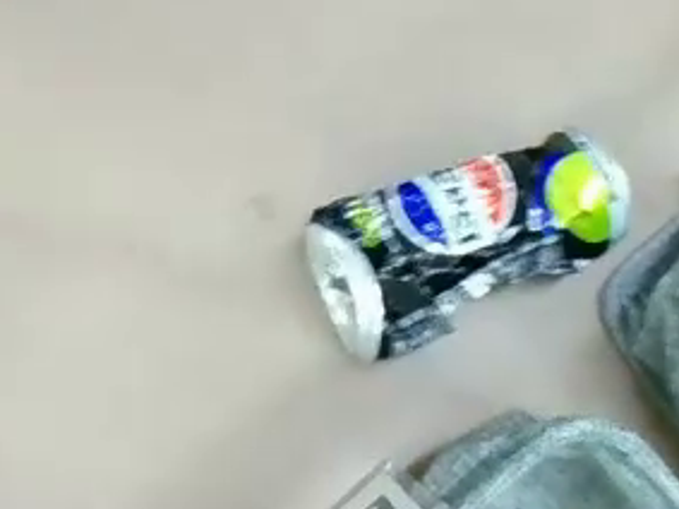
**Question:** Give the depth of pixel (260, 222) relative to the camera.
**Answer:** It's about 37.6 centimetres away.

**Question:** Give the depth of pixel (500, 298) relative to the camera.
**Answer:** It's about 37.6 centimetres away.

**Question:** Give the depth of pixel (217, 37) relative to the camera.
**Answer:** It's about 39.2 centimetres away.

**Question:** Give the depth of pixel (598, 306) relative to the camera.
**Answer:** It's about 37.8 centimetres away.

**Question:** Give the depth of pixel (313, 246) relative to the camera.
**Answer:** It's about 34.4 centimetres away.

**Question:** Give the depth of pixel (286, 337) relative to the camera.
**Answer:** It's about 36.7 centimetres away.

